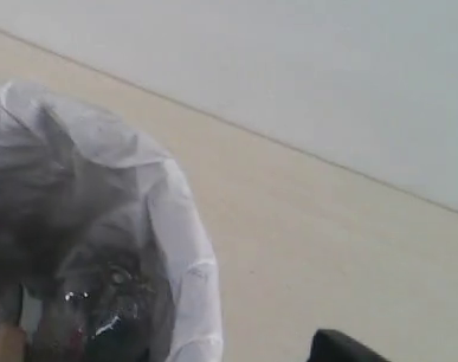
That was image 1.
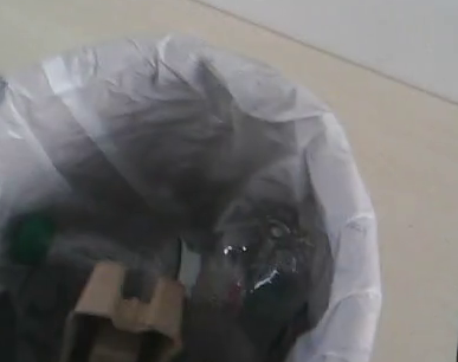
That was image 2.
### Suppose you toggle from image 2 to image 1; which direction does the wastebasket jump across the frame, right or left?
Left.

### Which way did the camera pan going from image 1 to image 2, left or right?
Left.

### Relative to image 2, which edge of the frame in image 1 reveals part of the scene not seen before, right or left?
Right.

